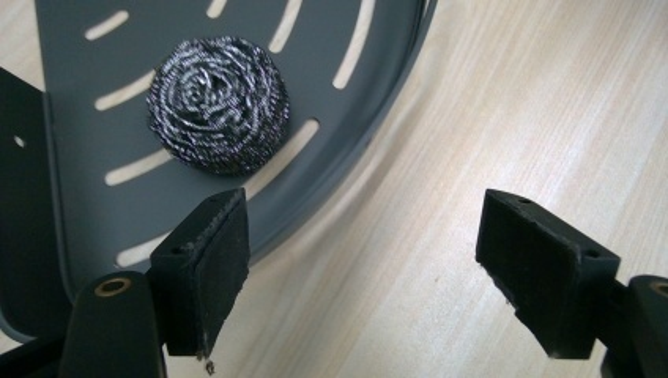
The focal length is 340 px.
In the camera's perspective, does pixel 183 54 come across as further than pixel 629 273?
No

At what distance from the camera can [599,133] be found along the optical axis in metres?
0.184

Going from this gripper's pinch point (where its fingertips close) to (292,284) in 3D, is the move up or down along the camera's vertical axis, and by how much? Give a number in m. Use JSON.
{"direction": "down", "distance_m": 0.038}

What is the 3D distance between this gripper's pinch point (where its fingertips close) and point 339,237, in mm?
57

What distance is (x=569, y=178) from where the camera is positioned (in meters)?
0.179

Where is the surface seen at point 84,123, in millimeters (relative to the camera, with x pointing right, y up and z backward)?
(-128, 34, -173)

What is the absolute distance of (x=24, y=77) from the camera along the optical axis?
0.178 metres

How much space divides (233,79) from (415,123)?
94 millimetres

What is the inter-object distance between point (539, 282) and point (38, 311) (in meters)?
0.174

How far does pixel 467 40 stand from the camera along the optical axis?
0.629 ft

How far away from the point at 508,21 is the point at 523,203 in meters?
0.156

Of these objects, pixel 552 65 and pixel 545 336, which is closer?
pixel 545 336

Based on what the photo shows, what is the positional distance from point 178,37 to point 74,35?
55mm

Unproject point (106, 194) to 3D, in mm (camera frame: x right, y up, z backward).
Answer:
(-112, -3, -167)

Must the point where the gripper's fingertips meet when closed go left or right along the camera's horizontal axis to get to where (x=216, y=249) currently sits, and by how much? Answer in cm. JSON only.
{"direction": "left", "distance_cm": 3.6}

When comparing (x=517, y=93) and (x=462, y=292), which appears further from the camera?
(x=517, y=93)

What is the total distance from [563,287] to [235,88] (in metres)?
0.124

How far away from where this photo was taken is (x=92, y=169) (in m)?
0.169

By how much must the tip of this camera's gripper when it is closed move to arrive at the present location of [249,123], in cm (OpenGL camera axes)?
(-4.3, 3.4, -2.2)

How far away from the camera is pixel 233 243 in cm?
8.8

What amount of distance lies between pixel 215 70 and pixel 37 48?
12.2cm

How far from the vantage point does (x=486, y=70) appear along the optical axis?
0.619 feet

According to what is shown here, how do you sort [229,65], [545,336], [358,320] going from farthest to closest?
[358,320]
[229,65]
[545,336]

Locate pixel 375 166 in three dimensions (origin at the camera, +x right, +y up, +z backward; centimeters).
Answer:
(2.1, 1.2, -17.6)

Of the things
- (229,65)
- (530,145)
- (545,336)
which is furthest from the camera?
(530,145)

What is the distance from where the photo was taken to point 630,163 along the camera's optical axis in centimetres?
18.2

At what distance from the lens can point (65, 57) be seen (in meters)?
0.180
